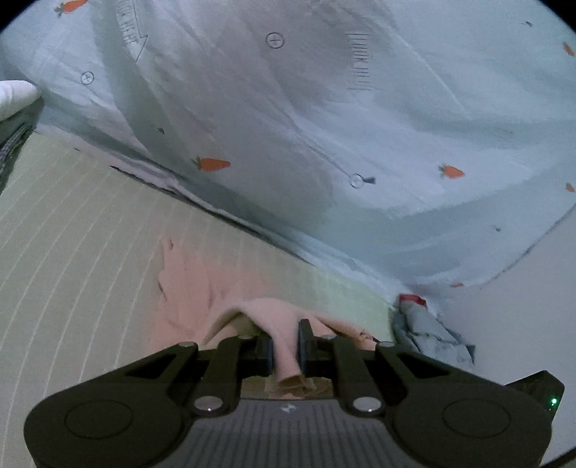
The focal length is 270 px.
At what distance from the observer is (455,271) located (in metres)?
0.707

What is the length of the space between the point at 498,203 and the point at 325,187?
465 millimetres

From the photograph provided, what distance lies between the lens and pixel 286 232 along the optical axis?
57.6 cm

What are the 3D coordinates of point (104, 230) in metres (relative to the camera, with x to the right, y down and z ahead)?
(-0.280, -0.039, 0.334)

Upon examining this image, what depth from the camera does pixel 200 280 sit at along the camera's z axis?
15.64 inches

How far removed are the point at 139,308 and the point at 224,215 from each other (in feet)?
0.892

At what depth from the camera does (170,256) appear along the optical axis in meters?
0.390

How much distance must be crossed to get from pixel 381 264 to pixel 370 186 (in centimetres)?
28.1

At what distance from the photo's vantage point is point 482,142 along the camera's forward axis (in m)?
0.406

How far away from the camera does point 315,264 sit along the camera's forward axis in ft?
2.040

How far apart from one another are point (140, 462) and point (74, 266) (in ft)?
1.149

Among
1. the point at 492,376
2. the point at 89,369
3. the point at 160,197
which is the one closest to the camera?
the point at 89,369

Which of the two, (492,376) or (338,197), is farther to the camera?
(492,376)

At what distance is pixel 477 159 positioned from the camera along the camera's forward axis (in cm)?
43.3

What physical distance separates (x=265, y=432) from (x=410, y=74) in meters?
0.490

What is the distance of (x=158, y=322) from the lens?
31.0 centimetres

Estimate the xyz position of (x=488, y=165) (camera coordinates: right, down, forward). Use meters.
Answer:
(0.439, -0.202, 0.440)

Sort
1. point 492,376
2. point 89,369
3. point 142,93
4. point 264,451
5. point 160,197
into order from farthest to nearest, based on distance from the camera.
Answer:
point 492,376 > point 160,197 > point 142,93 > point 89,369 > point 264,451

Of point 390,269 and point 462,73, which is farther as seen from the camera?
point 390,269

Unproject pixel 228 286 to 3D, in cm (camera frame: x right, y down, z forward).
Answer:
(-9.9, 4.9, 42.5)

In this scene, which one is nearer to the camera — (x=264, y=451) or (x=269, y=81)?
(x=264, y=451)

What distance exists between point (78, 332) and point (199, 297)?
0.614 ft

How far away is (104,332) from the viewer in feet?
0.830
